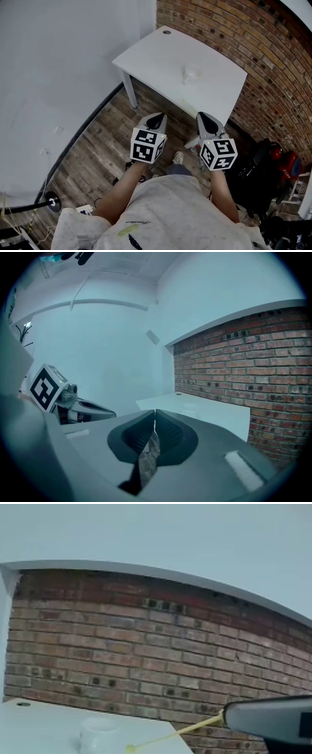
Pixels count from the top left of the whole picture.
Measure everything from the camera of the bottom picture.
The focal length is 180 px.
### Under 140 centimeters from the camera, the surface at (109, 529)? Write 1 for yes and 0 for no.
1

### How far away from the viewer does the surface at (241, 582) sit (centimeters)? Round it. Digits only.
84

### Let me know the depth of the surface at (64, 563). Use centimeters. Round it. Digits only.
74

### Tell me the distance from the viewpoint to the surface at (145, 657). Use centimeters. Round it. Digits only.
83

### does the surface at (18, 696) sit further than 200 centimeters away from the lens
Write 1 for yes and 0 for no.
0

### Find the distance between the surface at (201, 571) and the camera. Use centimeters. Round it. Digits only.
81

